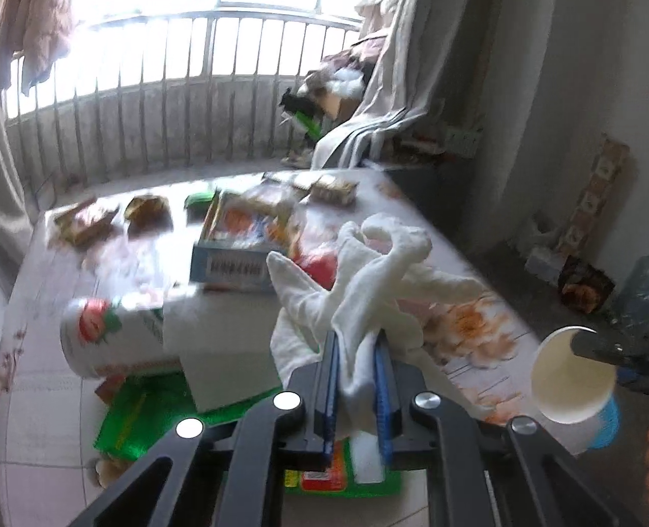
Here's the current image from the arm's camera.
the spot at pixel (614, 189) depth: 41.2 inches.
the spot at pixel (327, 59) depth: 57.2 inches.
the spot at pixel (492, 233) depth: 54.0 inches.
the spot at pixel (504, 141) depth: 44.2 inches.
